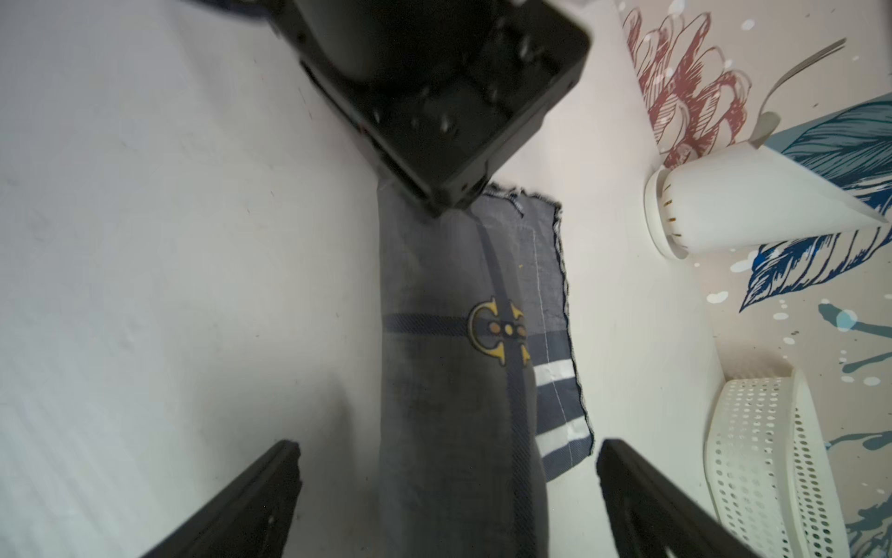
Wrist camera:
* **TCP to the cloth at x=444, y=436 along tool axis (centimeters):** 2
